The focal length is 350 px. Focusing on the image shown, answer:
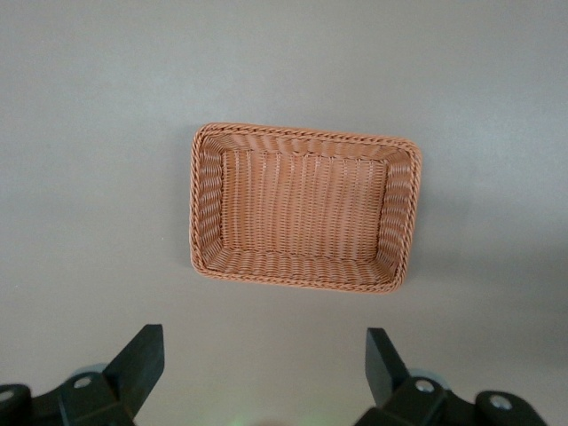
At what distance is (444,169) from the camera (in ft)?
1.871

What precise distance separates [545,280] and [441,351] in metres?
0.221

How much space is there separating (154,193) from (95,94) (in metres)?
0.187

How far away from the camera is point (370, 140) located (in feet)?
1.669

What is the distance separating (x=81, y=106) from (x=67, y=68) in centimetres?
6.3

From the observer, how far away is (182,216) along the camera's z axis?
603mm

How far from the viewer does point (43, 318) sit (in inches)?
25.65

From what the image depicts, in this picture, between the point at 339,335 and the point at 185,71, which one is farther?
the point at 339,335

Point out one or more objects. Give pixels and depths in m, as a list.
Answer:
- wicker basket [204, 204]: 0.552 m

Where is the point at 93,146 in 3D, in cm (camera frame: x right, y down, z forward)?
(-33.0, -12.0, 58.4)

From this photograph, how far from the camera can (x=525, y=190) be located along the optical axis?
1.879ft

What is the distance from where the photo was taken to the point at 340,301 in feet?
2.043

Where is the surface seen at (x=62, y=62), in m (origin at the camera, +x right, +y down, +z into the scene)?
(-0.367, -0.253, 0.558)

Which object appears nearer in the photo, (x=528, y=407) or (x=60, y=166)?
(x=528, y=407)

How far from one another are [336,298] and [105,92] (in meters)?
0.531

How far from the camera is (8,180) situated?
0.600 metres

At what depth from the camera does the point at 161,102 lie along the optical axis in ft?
1.856
